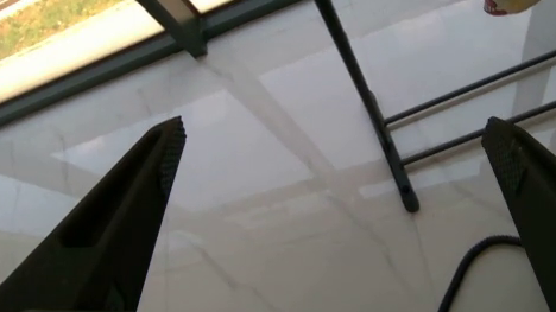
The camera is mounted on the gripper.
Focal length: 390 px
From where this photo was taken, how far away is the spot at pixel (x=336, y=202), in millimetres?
884mm.

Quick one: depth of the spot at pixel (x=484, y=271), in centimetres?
72cm.

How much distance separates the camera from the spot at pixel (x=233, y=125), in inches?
40in.

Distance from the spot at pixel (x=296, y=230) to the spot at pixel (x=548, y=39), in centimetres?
72cm.

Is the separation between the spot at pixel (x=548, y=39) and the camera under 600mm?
No.

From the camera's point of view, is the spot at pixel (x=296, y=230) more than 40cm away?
Yes.

